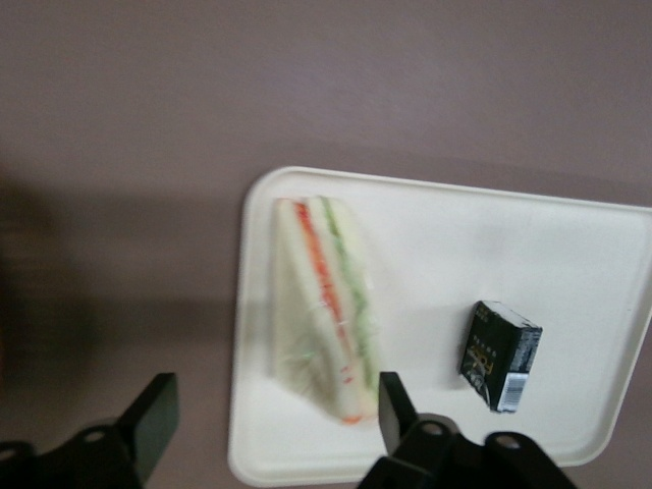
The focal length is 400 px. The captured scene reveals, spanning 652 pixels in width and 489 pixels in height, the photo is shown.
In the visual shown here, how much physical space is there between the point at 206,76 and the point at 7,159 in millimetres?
134

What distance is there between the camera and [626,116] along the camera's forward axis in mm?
326

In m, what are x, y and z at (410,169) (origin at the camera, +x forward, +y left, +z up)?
(0.300, -0.062, 0.061)

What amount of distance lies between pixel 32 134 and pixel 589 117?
0.405m

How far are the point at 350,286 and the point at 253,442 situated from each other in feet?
0.555

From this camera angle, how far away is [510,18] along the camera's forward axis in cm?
28.6

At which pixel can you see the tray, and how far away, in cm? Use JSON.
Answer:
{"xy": [572, 265], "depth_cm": 35.1}

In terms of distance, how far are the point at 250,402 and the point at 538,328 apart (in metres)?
0.233

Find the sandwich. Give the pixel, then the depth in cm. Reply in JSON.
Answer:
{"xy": [323, 307], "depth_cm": 25.0}

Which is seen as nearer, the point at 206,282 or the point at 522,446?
the point at 522,446

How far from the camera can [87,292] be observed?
0.274 metres

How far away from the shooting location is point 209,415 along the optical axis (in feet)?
1.043

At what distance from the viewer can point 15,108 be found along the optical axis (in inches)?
9.44

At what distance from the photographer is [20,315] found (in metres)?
0.269

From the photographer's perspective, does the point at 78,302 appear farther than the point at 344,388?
Yes

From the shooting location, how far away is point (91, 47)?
0.240m

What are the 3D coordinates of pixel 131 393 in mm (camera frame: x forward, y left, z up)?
(300, 150, -110)

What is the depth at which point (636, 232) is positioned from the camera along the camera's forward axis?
357 mm

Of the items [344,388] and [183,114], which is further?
[183,114]
